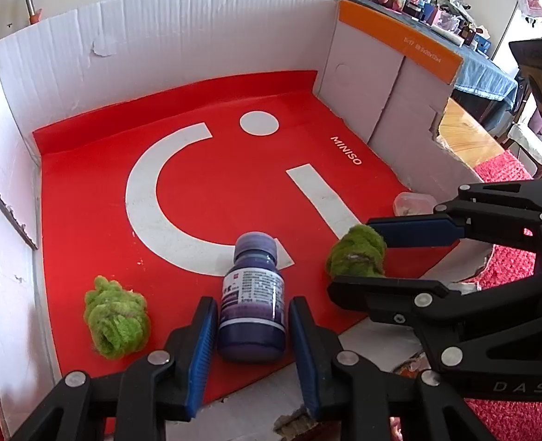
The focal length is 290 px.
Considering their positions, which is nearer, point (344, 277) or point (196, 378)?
point (196, 378)

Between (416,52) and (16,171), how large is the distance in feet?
0.904

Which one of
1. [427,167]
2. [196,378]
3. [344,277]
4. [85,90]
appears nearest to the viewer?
[196,378]

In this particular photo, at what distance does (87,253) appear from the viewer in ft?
0.434

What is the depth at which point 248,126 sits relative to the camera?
0.217m

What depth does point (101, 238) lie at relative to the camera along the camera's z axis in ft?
0.459

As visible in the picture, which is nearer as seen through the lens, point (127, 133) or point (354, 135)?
point (127, 133)

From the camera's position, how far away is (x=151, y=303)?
4.88 inches

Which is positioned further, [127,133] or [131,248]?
[127,133]

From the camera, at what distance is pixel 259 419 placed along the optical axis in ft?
0.265

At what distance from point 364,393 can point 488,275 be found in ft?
0.627

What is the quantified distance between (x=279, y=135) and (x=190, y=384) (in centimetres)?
18.9

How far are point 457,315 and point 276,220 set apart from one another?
0.366ft

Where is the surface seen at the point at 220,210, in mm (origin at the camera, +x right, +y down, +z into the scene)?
(-29, -6, 165)

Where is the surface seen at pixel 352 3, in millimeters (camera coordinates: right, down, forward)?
(71, -180, 179)

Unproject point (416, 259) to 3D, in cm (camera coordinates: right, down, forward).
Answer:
(9.1, 2.3, 16.0)

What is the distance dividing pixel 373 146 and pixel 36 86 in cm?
26.4

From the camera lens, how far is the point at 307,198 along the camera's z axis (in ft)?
0.597

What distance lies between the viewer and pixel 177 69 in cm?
18.3

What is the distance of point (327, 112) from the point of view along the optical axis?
0.248 m

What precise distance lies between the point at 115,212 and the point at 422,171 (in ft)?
0.702

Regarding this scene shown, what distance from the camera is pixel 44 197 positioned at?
0.481ft

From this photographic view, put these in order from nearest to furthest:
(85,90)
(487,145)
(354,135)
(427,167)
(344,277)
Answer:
1. (344,277)
2. (85,90)
3. (427,167)
4. (354,135)
5. (487,145)
